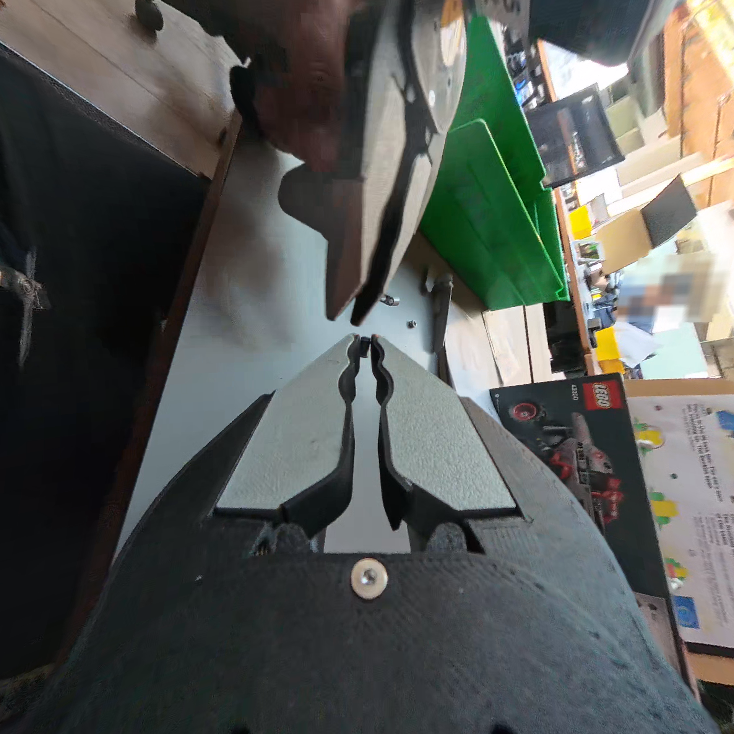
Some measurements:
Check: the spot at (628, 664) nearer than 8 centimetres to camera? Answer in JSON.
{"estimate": true}

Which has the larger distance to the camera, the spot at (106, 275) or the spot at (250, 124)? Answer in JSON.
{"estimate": "spot at (106, 275)"}

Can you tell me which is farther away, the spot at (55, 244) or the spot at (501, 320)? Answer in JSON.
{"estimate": "spot at (501, 320)"}

